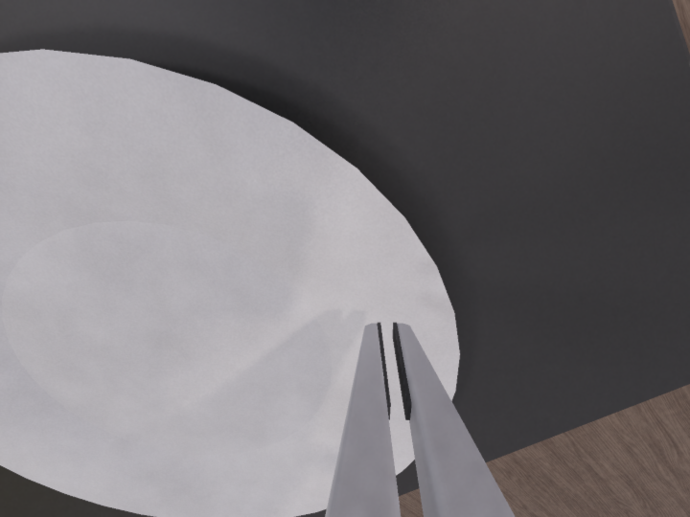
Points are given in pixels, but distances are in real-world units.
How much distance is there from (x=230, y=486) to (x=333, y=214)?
0.174m

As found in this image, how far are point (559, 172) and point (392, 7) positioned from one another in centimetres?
7.1

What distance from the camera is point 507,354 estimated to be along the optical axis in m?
0.159

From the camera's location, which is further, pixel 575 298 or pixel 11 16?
pixel 575 298

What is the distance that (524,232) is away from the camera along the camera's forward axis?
0.128 meters

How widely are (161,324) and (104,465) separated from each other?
107 mm

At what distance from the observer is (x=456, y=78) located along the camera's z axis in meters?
0.104

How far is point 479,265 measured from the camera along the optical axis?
136 mm

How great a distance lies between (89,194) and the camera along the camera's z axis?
116 millimetres

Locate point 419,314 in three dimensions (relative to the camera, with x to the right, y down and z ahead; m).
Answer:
(0.027, 0.020, 0.132)

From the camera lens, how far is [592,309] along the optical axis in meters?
0.145

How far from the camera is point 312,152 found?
101 mm

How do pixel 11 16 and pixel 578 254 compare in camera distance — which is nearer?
pixel 11 16

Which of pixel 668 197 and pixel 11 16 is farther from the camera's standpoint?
pixel 668 197

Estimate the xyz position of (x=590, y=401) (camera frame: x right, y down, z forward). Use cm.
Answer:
(11.6, 6.8, 17.4)

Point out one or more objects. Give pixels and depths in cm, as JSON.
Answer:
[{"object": "plate", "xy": [190, 293], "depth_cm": 14.1}]

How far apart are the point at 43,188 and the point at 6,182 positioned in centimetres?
1.0

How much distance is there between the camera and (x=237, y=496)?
0.204m
